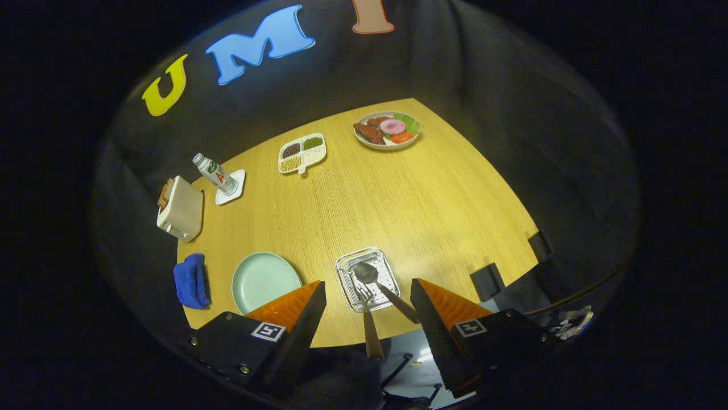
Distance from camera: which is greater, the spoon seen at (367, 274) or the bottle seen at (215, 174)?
the bottle

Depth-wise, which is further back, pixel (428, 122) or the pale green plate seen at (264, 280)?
pixel (428, 122)

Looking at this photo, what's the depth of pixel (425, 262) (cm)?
31.5 centimetres

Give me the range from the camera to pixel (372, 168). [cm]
46.2 centimetres

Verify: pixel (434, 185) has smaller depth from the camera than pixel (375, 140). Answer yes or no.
yes

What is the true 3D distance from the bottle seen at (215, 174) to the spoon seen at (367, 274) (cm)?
50.7 centimetres

